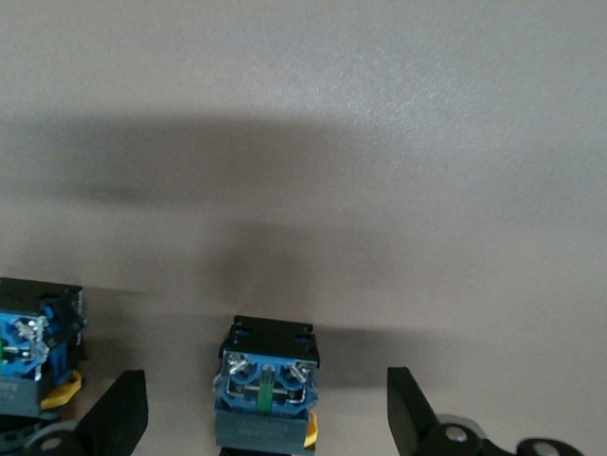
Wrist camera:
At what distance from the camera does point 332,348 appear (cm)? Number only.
17.0

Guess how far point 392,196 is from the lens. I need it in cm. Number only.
15.6

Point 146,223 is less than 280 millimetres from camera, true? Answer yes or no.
yes

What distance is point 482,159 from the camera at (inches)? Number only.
6.1

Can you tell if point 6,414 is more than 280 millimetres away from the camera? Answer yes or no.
no

